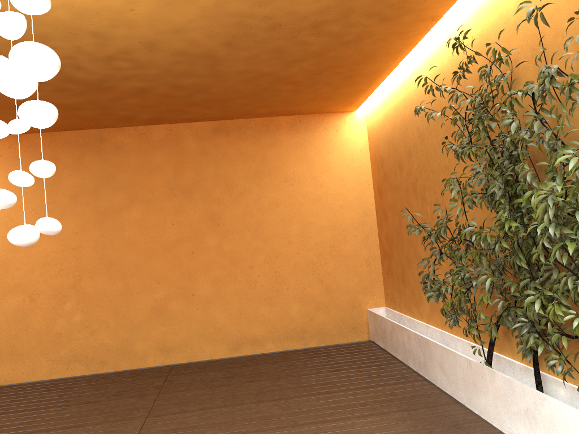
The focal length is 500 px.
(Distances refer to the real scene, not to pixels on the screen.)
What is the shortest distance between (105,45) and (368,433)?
343 centimetres

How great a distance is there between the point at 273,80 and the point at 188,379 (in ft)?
10.7

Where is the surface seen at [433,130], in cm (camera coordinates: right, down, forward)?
(131, -78, 453)

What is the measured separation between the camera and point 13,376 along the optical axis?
19.7 ft

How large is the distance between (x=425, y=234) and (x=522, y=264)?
7.57ft

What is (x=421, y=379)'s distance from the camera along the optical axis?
4574mm

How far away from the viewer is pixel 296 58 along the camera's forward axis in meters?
4.47

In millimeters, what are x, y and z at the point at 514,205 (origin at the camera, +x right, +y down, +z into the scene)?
(1277, -63, 2843)

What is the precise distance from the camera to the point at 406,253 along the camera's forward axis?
5.57 meters

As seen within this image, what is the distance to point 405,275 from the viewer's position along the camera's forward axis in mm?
5673

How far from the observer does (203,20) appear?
11.6 feet

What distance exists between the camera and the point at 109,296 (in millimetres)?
6168

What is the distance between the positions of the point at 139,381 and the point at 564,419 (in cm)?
425

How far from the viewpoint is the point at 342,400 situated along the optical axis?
4196 mm

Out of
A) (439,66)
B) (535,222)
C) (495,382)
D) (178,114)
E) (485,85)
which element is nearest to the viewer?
(535,222)

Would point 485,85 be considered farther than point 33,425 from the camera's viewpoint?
No

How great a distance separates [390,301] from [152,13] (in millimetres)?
4406

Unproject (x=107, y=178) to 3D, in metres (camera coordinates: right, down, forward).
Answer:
(-2.27, -0.48, 6.24)

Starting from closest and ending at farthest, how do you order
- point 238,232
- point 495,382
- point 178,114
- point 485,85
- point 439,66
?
point 495,382 → point 485,85 → point 439,66 → point 178,114 → point 238,232

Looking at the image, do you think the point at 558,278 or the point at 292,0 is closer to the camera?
the point at 558,278

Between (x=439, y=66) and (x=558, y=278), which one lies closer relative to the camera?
(x=558, y=278)

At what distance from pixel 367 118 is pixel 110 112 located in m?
3.17

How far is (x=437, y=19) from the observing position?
154 inches
